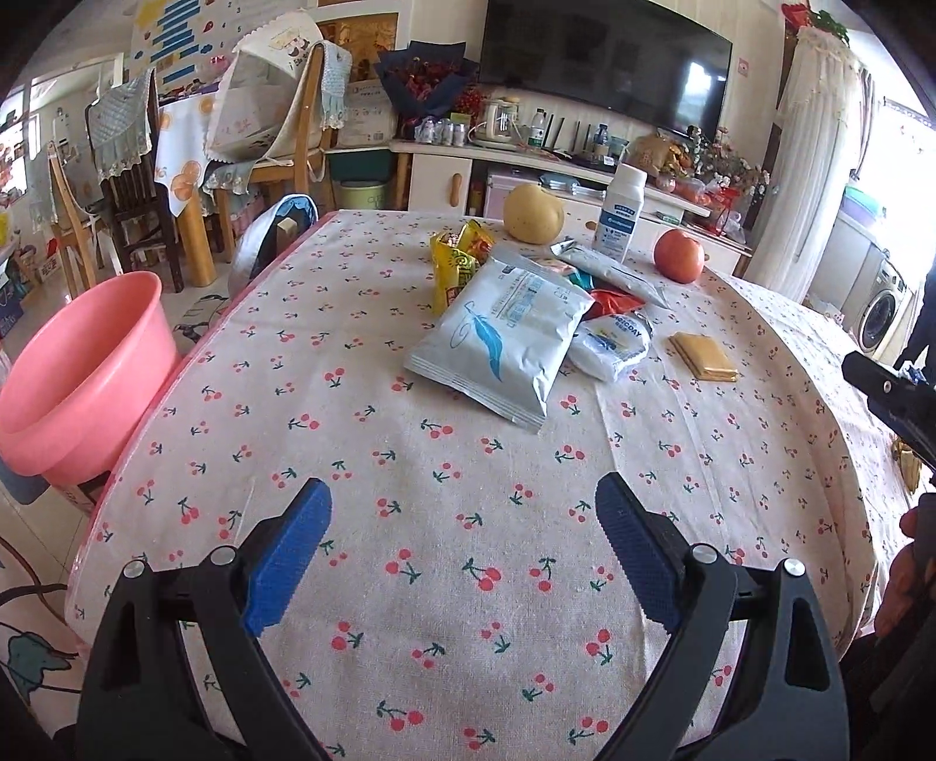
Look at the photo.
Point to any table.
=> (x=410, y=586)
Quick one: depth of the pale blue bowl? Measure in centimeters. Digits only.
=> Not found
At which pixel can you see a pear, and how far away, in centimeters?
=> (x=534, y=212), 40 cm
